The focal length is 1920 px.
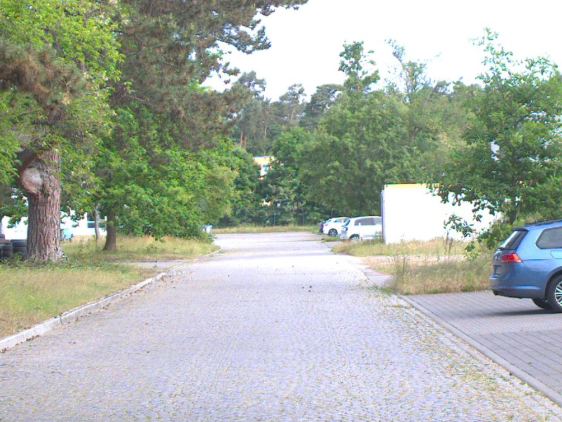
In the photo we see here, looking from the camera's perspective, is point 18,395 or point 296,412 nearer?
point 296,412

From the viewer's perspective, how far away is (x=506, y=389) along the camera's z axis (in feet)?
59.8

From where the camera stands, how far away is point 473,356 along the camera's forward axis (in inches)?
881

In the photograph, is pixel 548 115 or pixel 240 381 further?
pixel 548 115

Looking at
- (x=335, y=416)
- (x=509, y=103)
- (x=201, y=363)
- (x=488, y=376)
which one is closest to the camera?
(x=335, y=416)

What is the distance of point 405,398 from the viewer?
55.1 ft

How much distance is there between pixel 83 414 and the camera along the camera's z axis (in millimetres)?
15889

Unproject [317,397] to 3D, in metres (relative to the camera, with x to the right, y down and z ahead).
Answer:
(0.32, 1.63, 16.88)

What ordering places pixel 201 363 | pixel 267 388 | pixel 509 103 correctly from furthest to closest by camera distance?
pixel 509 103, pixel 201 363, pixel 267 388

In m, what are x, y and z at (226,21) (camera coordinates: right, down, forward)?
(-1.30, -4.55, 46.46)

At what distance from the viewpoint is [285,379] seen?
1887 centimetres

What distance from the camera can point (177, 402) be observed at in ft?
54.5

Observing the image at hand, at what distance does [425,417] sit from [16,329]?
479 inches

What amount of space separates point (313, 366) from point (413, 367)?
3.50 feet

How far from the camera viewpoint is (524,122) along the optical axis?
41.3 metres

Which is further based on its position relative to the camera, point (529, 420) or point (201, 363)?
point (201, 363)

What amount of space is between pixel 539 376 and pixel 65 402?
5.30 metres

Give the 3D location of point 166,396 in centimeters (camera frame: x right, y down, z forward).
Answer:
(-103, 166, 1730)

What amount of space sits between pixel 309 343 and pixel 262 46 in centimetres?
3219

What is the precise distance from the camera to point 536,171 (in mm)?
41672

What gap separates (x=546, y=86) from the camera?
41.7m

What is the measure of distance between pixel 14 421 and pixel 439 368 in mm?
6223

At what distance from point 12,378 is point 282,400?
14.8 ft
